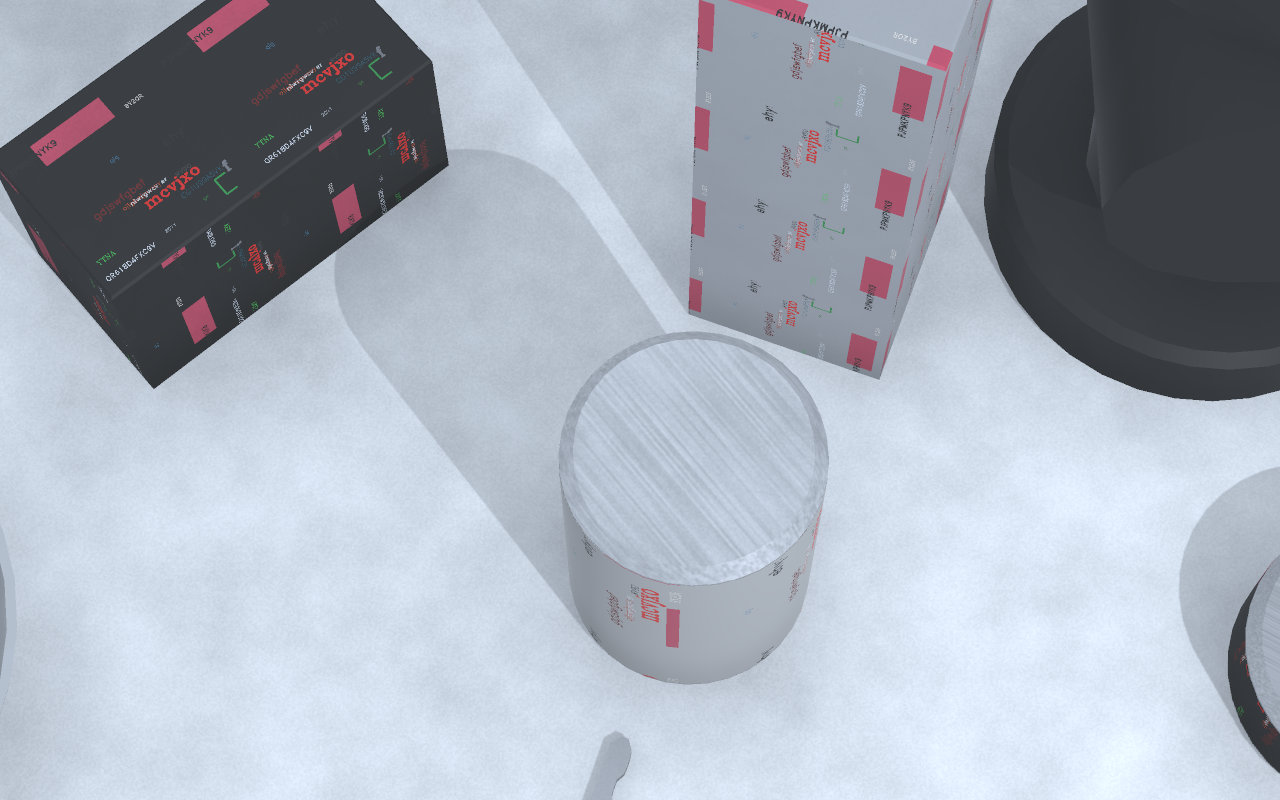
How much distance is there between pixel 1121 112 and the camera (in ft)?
2.394

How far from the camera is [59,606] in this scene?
825 mm

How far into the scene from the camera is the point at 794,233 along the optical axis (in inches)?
30.49

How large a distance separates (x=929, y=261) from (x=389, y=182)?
0.177m

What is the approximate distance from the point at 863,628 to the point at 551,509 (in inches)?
4.10

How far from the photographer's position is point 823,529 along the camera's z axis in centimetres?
83.3

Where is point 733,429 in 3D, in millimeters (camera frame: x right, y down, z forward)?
(26, 8, 728)

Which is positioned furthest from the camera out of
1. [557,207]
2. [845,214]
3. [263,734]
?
[557,207]

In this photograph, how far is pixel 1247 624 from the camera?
2.589ft

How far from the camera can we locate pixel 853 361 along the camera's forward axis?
2.770ft

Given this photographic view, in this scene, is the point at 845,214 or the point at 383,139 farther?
the point at 383,139

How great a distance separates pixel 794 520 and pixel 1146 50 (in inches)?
6.29

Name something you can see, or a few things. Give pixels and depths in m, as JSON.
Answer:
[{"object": "box", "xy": [224, 166], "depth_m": 0.798}]

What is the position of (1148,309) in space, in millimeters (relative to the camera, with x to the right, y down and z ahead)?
(157, -28, 822)

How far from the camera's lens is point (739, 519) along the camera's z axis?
0.718 metres

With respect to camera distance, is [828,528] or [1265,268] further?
[828,528]

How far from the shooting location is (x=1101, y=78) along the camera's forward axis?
74.7cm

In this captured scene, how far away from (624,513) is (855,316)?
12.9 cm
